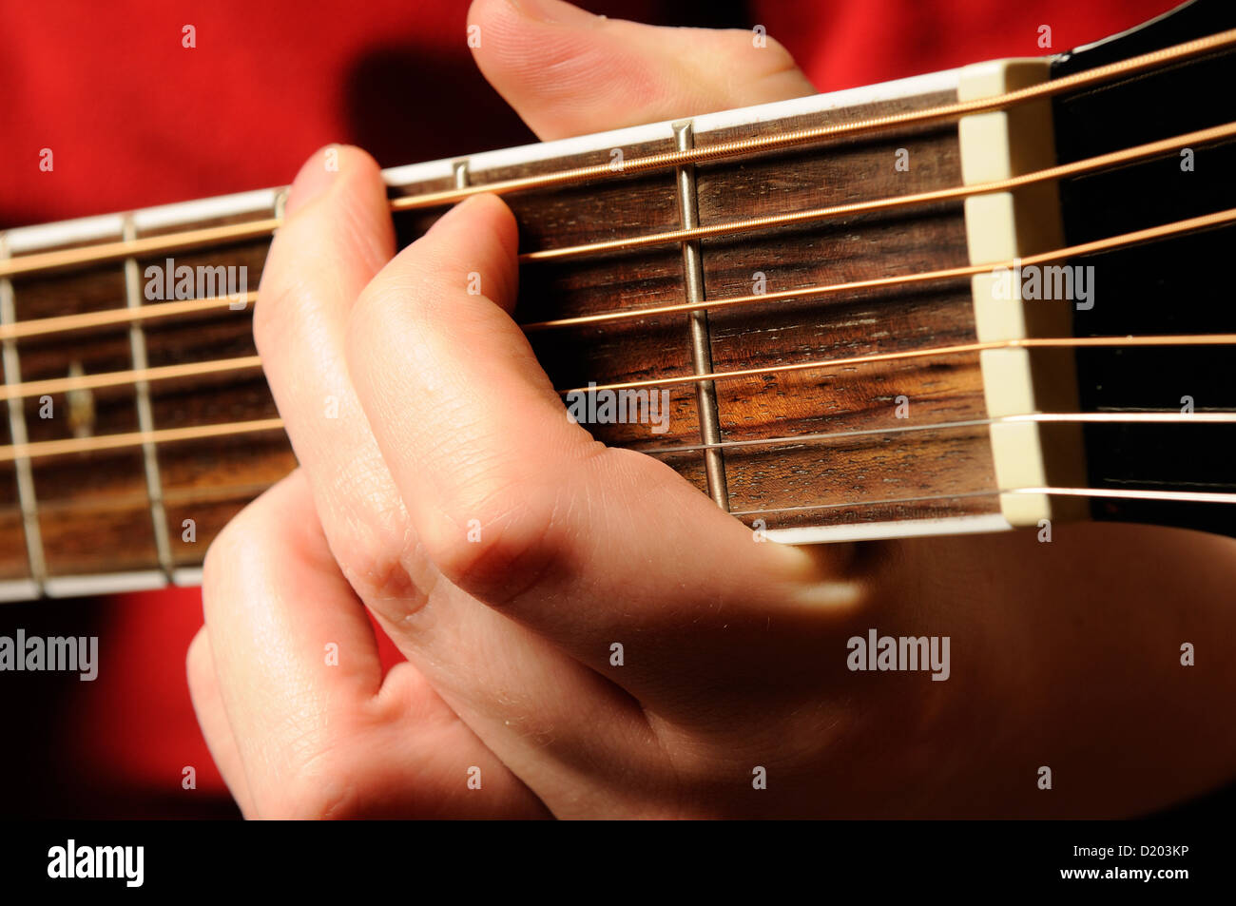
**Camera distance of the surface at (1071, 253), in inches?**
4.4 in.

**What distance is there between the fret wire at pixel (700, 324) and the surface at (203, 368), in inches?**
2.8 in.

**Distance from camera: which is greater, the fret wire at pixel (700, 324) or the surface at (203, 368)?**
The surface at (203, 368).

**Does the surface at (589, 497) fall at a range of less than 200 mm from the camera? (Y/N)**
Y.

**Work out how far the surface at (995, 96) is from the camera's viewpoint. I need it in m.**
0.113 m.

